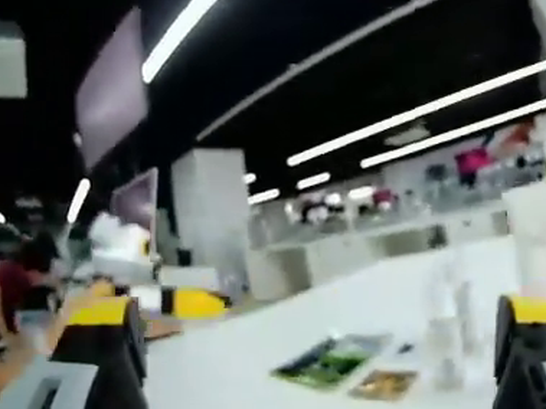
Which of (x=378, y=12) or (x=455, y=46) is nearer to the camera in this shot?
(x=378, y=12)

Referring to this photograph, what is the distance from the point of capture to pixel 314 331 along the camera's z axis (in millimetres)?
550

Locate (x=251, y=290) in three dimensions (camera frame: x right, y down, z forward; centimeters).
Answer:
(-30.7, 114.0, 396.7)

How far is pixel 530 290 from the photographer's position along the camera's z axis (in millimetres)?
180

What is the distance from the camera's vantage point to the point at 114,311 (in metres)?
0.09

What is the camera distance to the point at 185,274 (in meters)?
2.17

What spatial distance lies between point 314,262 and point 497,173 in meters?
2.90

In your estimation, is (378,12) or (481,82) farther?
(481,82)

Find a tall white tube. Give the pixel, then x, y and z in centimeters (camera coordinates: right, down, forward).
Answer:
(539, 242), at (20.6, 3.8, 17.2)

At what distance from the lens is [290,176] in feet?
18.42

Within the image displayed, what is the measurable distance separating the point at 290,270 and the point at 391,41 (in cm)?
293.9

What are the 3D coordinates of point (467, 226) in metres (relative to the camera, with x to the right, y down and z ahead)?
(1.508, 0.216, 2.055)

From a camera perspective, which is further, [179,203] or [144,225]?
[179,203]

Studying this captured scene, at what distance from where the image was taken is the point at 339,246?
9.795 ft

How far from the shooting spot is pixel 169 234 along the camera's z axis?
17.115ft

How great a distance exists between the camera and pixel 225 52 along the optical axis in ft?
9.86

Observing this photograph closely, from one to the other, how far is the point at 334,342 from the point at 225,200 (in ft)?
14.07

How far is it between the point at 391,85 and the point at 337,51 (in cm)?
124.4

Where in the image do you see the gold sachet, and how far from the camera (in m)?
[383,383], 0.296 m

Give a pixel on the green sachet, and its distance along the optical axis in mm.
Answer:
(330, 360), 401 mm

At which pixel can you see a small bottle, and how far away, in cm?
(445, 321), 23.9 cm
